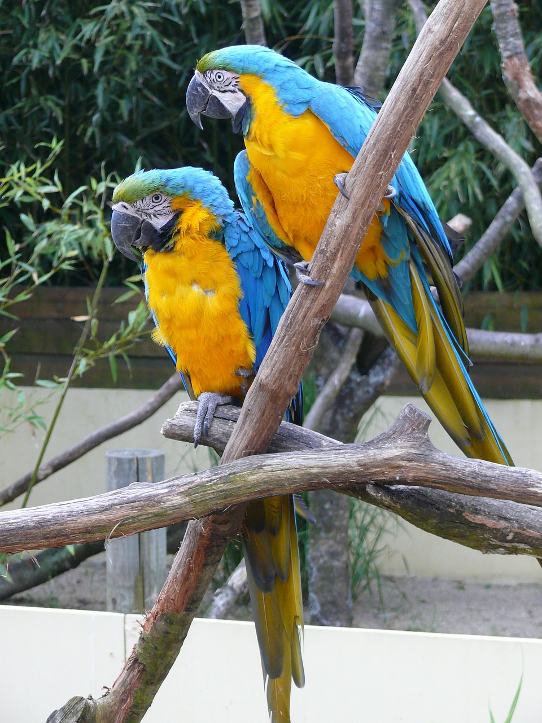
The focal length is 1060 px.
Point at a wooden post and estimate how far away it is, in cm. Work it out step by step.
Location: (139, 549)
Opposite edges: (134, 451), (134, 611)
Size in the image = 611 − 451 = 160 px
Actual size ≈ 30.7 cm
Distance = focal length × actual size / size in the image = 1060 × 30.7 / 160 = 203.4 cm
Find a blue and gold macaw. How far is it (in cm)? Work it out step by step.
Location: (302, 204)
Opposite edges: (227, 48), (510, 462)
Size in the image = √((510 − 227)² + (462 − 48)²) = 501 px
Actual size ≈ 69.4 cm
Distance = focal length × actual size / size in the image = 1060 × 69.4 / 501 = 146.8 cm
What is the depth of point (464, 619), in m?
2.61
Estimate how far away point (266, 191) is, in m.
1.52
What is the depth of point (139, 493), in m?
1.37
